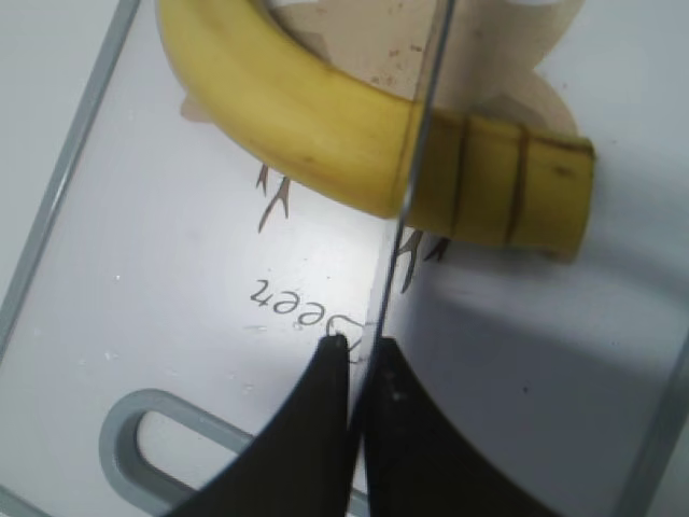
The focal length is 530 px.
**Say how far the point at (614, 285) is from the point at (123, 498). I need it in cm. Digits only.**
17.8

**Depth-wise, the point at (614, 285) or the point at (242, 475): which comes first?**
point at (242, 475)

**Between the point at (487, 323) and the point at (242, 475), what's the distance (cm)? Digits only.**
11.1

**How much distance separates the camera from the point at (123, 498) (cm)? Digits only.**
18.7

